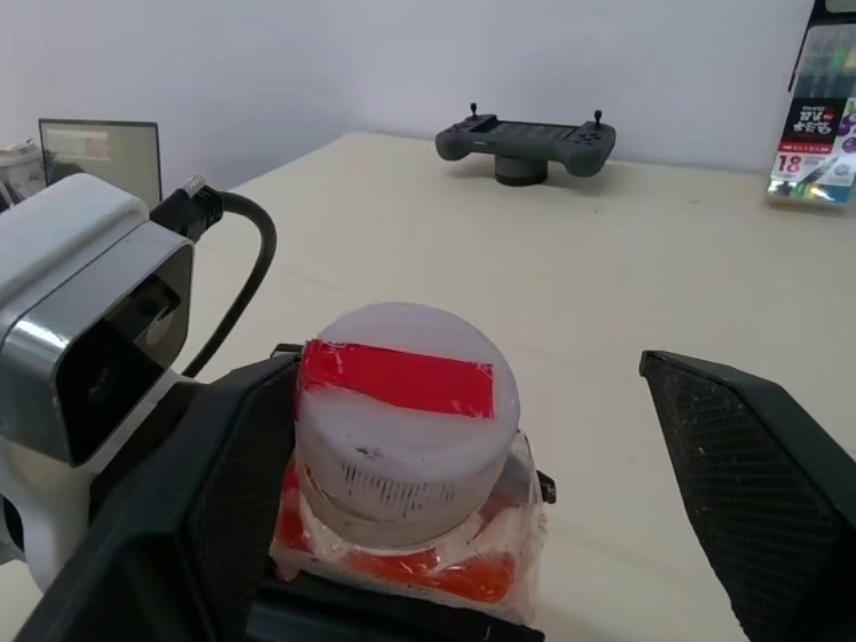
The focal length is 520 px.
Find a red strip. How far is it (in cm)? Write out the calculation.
Location: (405, 380)
Edges: (302, 363), (493, 393)
Apparent span = sqrt((493 - 302)^2 + (393 - 363)^2) = 193 px
True span ≈ 3.3 cm
Distance from the camera = focal length * true span / apparent span = 520 * 3.3 / 193 = 8.9 cm
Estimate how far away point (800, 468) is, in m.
0.062
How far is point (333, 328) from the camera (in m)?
0.097
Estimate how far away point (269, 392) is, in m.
0.082
